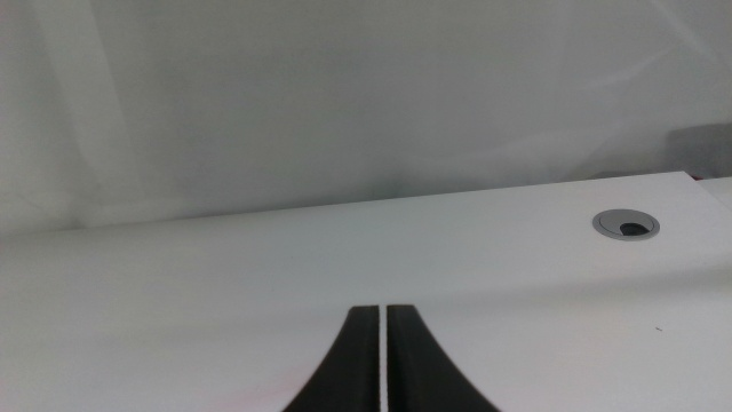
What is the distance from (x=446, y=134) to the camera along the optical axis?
0.578m

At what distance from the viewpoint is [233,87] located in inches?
21.25

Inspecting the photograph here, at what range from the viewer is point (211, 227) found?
57.8 cm

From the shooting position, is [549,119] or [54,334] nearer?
[54,334]

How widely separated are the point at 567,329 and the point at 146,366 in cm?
31.0

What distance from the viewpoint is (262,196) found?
60.2cm

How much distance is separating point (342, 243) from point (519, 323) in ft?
0.642

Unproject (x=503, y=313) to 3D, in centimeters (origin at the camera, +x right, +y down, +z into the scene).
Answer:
(10.4, 8.2, 39.4)

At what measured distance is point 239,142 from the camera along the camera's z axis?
56.9 centimetres

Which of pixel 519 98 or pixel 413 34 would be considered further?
pixel 519 98

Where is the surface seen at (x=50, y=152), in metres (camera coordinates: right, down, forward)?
(-0.348, -0.057, 0.574)

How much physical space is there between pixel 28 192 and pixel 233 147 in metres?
0.250

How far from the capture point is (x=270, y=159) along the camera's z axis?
580 millimetres

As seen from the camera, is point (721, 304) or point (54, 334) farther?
point (54, 334)

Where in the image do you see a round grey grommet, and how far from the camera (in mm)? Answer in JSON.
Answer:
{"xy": [627, 224], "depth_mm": 481}

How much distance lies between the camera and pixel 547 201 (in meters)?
0.538

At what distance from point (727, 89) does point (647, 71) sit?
101 mm

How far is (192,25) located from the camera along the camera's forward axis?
0.509m
